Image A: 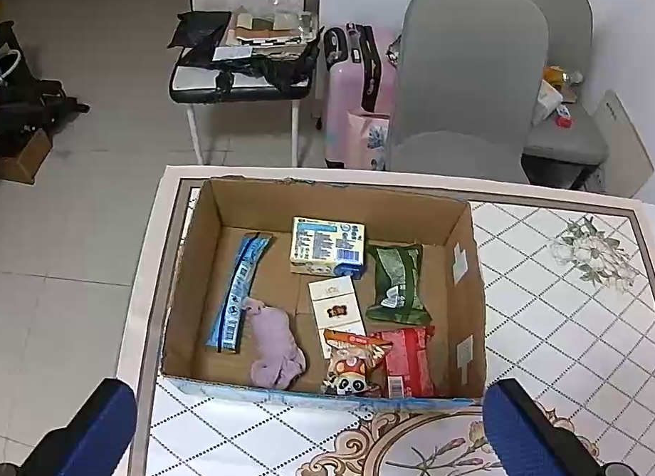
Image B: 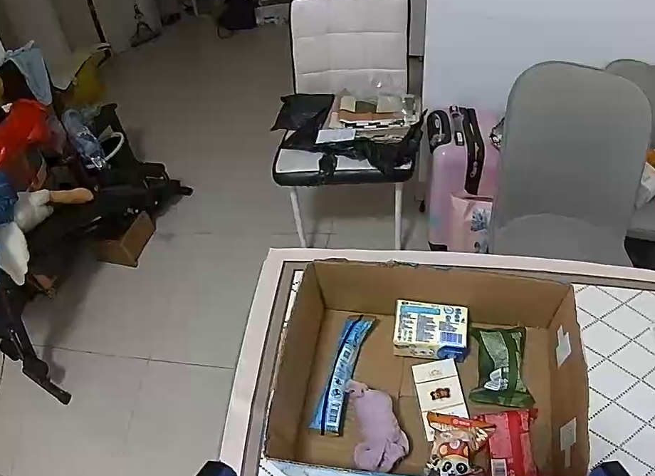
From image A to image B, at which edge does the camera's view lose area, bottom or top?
bottom
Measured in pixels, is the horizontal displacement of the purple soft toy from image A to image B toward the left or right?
right
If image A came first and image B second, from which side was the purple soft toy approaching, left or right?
left
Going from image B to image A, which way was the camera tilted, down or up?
down
